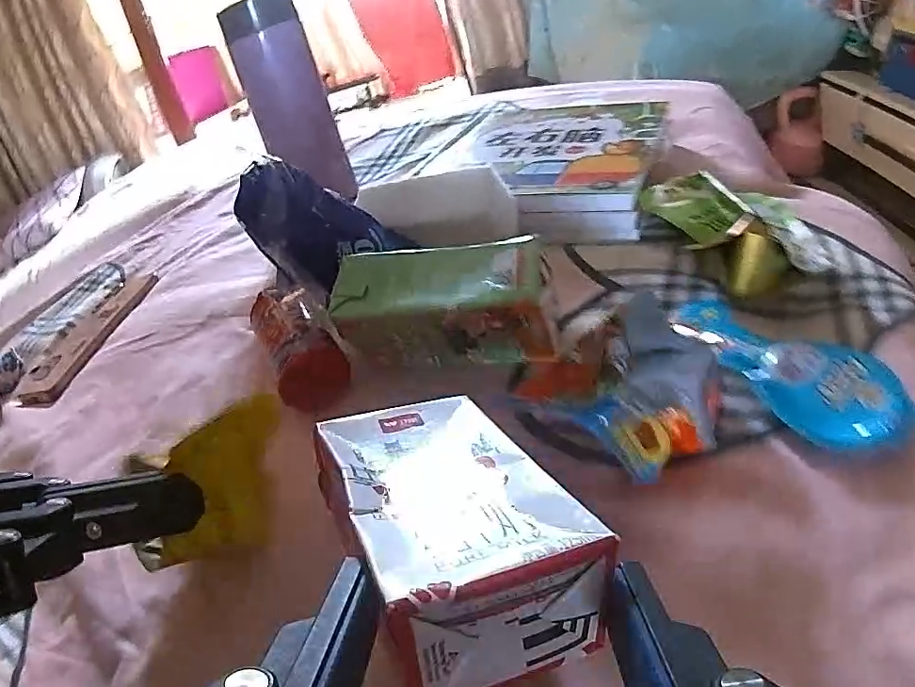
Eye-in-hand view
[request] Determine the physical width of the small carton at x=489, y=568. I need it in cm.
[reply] 4.5 cm
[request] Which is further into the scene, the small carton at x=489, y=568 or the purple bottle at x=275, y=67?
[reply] the purple bottle
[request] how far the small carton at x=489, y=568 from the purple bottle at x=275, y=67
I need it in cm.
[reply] 42.5 cm
